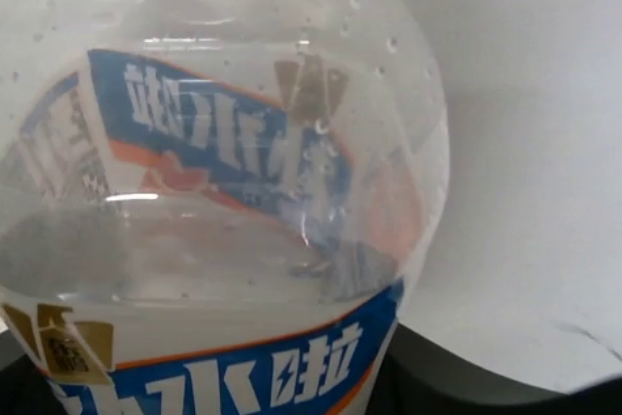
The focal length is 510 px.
### How much further along its pointing direction must the tool tip go to reach the level of the bottle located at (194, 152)?
About 0.5 inches

### Is the gripper's aim off the bottle by no more than 1 inch? Return a boolean.
False

